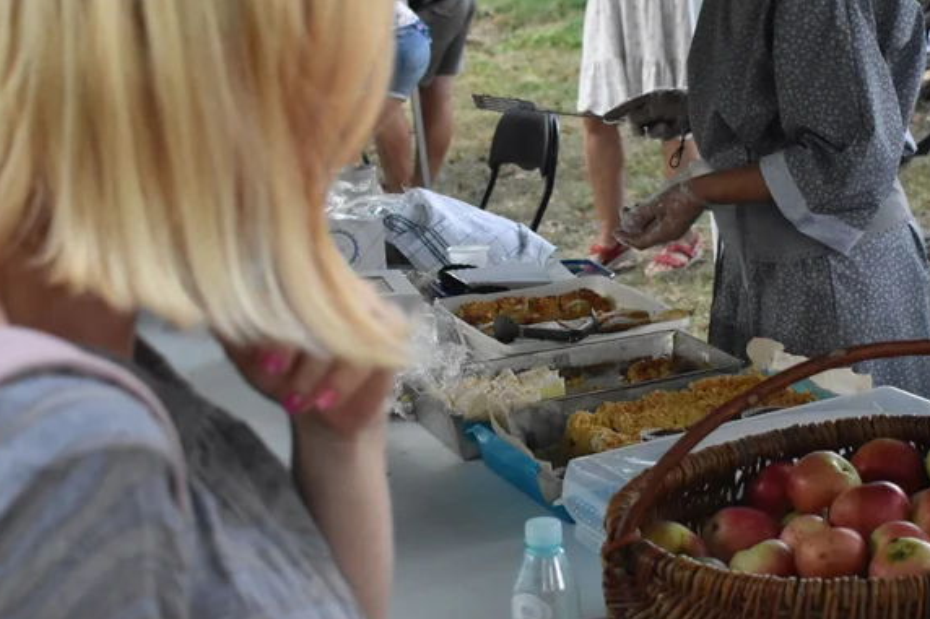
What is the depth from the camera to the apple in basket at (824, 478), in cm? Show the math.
Edges: (792, 505), (849, 461)
Real span across the view: about 7.5 cm
Span in the image = sqrt((849 - 792)^2 + (505 - 461)^2) = 72 px
Focal length: about 1640 px
Depth = focal length * real span / span in the image = 1640 * 7.5 / 72 = 170.8 cm
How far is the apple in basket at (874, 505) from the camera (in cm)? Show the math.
Edges: (831, 524), (905, 492)
Real span across the view: about 8.0 cm
Span in the image = sqrt((905 - 831)^2 + (524 - 492)^2) = 81 px
Depth = focal length * real span / span in the image = 1640 * 8.0 / 81 = 162.0 cm
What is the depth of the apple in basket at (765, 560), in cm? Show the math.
Edges: (728, 563), (794, 569)
Real span across the view: about 6.3 cm
Span in the image = sqrt((794 - 728)^2 + (569 - 563)^2) = 66 px
Depth = focal length * real span / span in the image = 1640 * 6.3 / 66 = 156.5 cm
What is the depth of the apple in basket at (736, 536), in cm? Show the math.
Edges: (707, 551), (773, 517)
Real span across the view: about 7.5 cm
Span in the image = sqrt((773 - 707)^2 + (551 - 517)^2) = 74 px
Depth = focal length * real span / span in the image = 1640 * 7.5 / 74 = 166.2 cm
